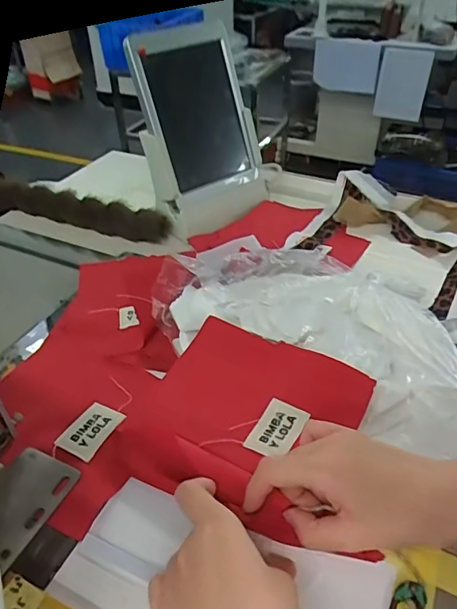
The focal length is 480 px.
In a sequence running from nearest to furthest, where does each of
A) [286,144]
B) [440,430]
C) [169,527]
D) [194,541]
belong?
[194,541], [169,527], [440,430], [286,144]

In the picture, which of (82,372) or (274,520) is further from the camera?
(82,372)

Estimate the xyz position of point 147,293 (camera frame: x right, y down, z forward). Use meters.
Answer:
(-0.080, -0.011, 0.480)

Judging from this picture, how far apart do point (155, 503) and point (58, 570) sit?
74 mm

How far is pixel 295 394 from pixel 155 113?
38.5cm

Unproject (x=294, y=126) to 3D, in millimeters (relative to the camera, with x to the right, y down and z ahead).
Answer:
(369, -992, 2698)

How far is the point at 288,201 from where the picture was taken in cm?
73.5

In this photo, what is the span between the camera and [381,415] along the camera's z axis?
1.280ft

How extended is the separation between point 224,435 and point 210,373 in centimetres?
6.4

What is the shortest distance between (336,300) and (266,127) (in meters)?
2.27

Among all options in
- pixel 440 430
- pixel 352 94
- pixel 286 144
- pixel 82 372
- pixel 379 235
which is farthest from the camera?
pixel 286 144

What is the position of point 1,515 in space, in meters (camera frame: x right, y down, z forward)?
(-0.146, 0.136, 0.311)

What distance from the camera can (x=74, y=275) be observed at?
0.58 metres

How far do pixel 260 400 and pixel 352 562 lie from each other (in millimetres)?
136

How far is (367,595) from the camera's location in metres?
0.30

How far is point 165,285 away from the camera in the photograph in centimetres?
47.9

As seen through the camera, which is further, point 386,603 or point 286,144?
point 286,144

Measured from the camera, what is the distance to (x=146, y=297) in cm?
48.0

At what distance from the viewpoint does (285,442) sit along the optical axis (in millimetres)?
377

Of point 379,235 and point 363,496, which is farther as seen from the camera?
point 379,235

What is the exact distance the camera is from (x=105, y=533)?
336 millimetres

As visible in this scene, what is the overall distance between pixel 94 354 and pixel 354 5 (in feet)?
6.85

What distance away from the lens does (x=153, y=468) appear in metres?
0.36
